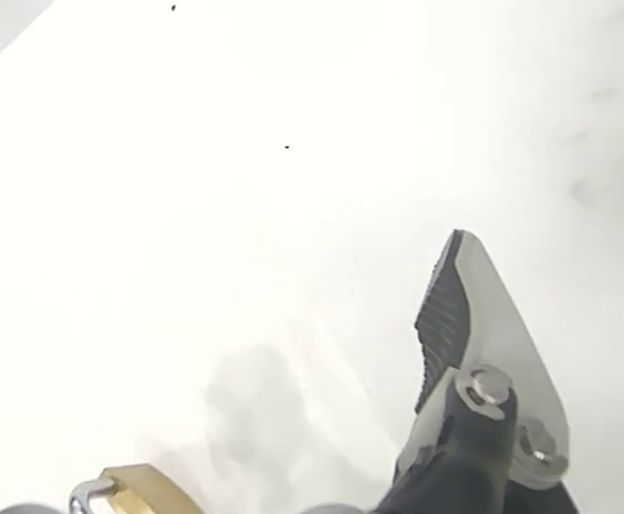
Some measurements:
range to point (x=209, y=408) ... 228 mm
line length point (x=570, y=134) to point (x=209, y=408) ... 179 mm
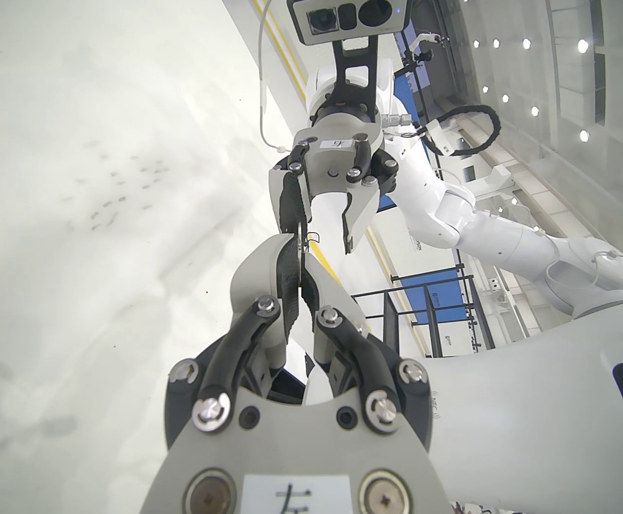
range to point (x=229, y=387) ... 65 mm
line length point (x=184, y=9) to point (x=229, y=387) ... 514 mm
